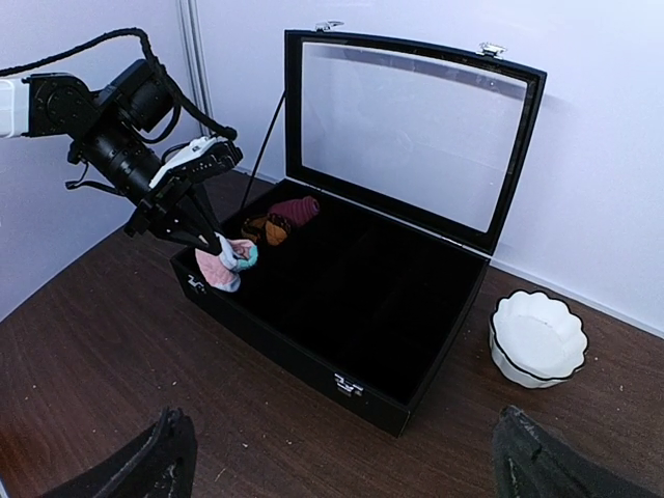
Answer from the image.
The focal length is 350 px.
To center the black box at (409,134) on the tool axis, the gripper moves 95mm to the right and 43mm up.
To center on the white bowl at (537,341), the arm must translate right.
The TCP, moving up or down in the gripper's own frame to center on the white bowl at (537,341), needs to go 192mm down.
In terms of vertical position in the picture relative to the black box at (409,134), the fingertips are further down.
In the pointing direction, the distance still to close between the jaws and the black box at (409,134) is 417mm.
